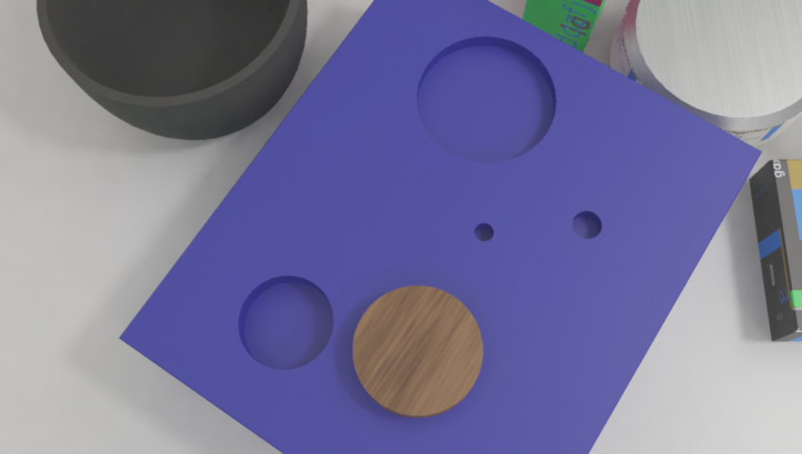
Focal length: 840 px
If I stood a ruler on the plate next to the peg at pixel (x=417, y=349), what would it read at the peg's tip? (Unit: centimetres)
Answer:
1cm
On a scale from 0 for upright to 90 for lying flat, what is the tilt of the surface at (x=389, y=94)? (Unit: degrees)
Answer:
90 degrees
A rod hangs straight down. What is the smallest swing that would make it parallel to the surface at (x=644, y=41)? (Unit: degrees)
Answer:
90 degrees
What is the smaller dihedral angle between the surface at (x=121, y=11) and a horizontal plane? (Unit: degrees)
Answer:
69 degrees
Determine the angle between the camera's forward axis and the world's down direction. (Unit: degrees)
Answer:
17 degrees
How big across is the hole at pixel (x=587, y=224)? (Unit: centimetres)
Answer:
1cm
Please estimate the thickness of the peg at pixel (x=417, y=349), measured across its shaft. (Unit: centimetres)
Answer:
4cm
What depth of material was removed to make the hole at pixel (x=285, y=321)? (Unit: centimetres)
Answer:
1cm
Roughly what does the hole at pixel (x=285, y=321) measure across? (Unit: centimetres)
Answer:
3cm
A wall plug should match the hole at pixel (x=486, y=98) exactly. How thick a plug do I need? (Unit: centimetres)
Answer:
5cm
